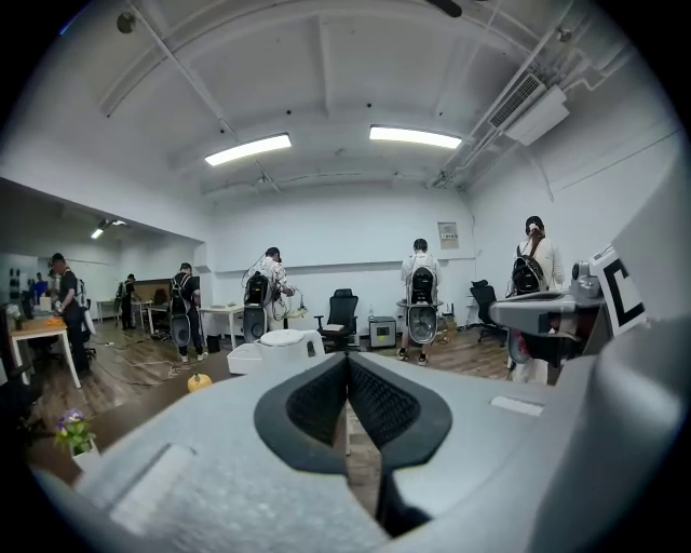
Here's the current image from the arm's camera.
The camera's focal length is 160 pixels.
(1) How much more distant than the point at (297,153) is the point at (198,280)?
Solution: About 60 cm
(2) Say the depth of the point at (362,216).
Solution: About 287 cm
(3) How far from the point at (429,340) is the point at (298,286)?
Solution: About 228 cm
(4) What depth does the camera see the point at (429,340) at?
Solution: About 159 cm
